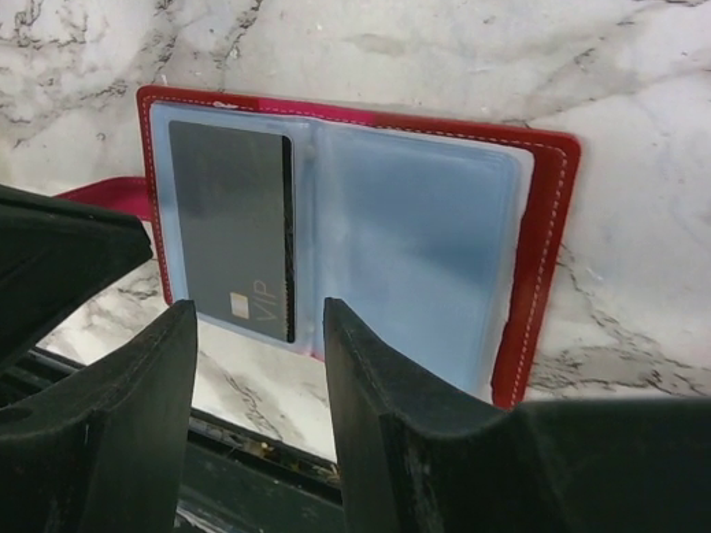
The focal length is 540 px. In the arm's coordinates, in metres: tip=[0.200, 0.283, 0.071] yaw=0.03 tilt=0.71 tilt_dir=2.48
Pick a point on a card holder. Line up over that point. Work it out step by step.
Card holder: pixel (400, 219)
Spot straight below the gripper: (337, 247)
Gap right in the picture ≈ 0.021 m
Gap up in the picture ≈ 0.015 m
Picture right, in the arm's axes = (cos(yaw), sin(yaw)) = (cos(0.03), sin(0.03)) = (1.000, 0.030)
Picture up, in the arm's axes = (-sin(yaw), cos(yaw)) = (-0.030, 1.000)
Move = gap right · picture right + gap up · picture up = 0.021 · (1.000, 0.030) + 0.015 · (-0.030, 1.000) = (0.021, 0.016) m
Target = tip + move = (0.200, 0.283) + (0.021, 0.016) = (0.221, 0.299) m
Distance to move = √(0.021² + 0.016²) = 0.026 m
Lined up before moving (within 0.02 m)? 0.026 ≥ 0.02, so no
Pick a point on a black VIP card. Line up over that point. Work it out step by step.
Black VIP card: pixel (232, 174)
Spot straight below the gripper: (337, 247)
Gap right in the picture ≈ -0.043 m
Gap up in the picture ≈ 0.019 m
Picture right, in the arm's axes = (cos(yaw), sin(yaw)) = (cos(0.03), sin(0.03)) = (1.000, 0.030)
Picture up, in the arm's axes = (-sin(yaw), cos(yaw)) = (-0.030, 1.000)
Move = gap right · picture right + gap up · picture up = -0.043 · (1.000, 0.030) + 0.019 · (-0.030, 1.000) = (-0.044, 0.018) m
Target = tip + move = (0.200, 0.283) + (-0.044, 0.018) = (0.156, 0.301) m
Distance to move = √((-0.044)² + 0.018²) = 0.048 m
Lined up before moving (within 0.02 m)? 0.048 ≥ 0.02, so no
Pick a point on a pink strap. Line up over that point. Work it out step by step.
Pink strap: pixel (122, 195)
Spot straight below the gripper: (337, 247)
Gap right in the picture ≈ -0.105 m
Gap up in the picture ≈ -0.001 m
Picture right, in the arm's axes = (cos(yaw), sin(yaw)) = (cos(0.03), sin(0.03)) = (1.000, 0.030)
Picture up, in the arm's axes = (-sin(yaw), cos(yaw)) = (-0.030, 1.000)
Move = gap right · picture right + gap up · picture up = -0.105 · (1.000, 0.030) + (-0.001) · (-0.030, 1.000) = (-0.105, -0.004) m
Target = tip + move = (0.200, 0.283) + (-0.105, -0.004) = (0.095, 0.279) m
Distance to move = √((-0.105)² + (-0.004)²) = 0.105 m
Lined up before moving (within 0.02 m)? 0.105 ≥ 0.02, so no
